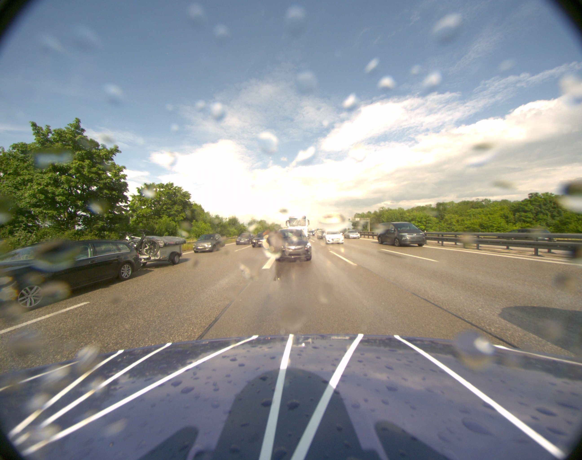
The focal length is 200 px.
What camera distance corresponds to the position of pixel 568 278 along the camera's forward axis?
2416 millimetres

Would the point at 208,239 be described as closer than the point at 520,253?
No

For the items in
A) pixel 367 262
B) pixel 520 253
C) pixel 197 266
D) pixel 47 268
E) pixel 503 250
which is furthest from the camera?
pixel 503 250

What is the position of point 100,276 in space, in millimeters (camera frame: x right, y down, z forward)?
(-5623, 1305, 6008)

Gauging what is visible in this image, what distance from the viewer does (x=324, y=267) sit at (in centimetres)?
884

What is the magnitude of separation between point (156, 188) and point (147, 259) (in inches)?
1077

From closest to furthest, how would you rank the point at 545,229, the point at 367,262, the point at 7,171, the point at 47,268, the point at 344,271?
the point at 47,268 → the point at 344,271 → the point at 367,262 → the point at 7,171 → the point at 545,229

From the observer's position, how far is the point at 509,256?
1005cm

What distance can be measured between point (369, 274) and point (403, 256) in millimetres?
5096

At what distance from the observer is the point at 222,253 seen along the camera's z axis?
16168mm

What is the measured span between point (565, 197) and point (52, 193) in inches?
3420

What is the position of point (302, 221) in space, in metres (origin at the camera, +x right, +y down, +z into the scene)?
(1.38, -1.41, 27.32)

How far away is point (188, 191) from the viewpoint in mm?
33412

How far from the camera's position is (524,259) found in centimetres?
913

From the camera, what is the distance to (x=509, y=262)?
28.0 ft

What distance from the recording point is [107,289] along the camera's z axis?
6386mm

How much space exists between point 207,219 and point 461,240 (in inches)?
1594

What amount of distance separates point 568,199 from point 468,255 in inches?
2821

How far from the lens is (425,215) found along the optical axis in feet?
230

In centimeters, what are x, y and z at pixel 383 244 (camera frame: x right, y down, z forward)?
(846, 110, 1901)

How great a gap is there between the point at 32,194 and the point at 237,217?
39.8 meters

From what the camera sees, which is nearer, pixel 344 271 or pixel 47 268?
pixel 47 268
